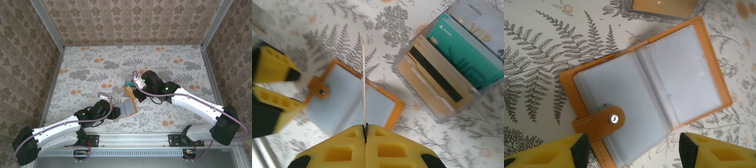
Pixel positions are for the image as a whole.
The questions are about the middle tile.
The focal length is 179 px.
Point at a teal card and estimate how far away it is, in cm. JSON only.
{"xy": [464, 55], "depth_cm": 20.5}
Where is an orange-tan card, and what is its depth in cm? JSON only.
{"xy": [434, 76], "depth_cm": 22.1}
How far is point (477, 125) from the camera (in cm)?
23.0
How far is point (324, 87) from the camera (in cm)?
27.7
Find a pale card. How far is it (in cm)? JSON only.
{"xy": [485, 21], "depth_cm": 19.7}
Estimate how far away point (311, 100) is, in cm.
28.5
